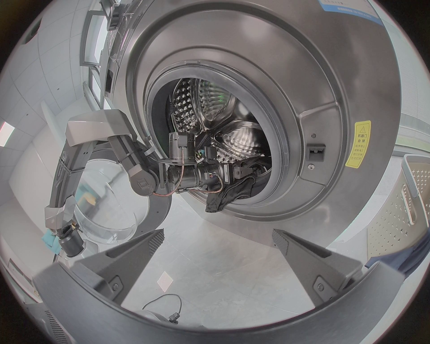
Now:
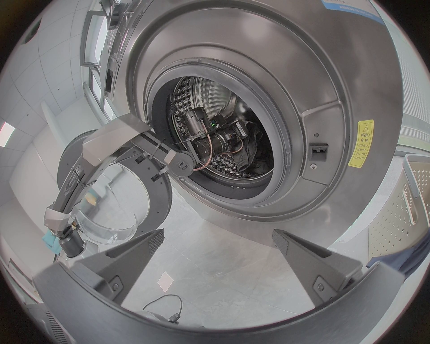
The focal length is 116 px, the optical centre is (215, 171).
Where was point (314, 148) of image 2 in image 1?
[311, 149]
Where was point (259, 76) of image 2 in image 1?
[257, 78]
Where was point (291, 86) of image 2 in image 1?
[289, 87]
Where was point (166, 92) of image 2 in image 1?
[165, 92]
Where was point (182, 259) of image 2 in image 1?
[182, 259]
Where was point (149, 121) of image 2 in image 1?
[148, 122]
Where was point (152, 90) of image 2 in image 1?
[152, 91]
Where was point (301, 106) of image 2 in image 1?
[299, 107]
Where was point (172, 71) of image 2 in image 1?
[172, 72]
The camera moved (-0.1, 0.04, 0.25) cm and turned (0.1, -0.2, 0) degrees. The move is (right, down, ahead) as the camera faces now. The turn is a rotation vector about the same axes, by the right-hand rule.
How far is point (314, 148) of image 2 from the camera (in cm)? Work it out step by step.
Same point in image 1: (311, 149)
Lens distortion: too large to triangulate
Depth ≈ 10.4 cm
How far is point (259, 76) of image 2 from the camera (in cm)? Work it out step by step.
Same point in image 1: (257, 78)
Lens distortion: too large to triangulate
Depth ≈ 8.9 cm
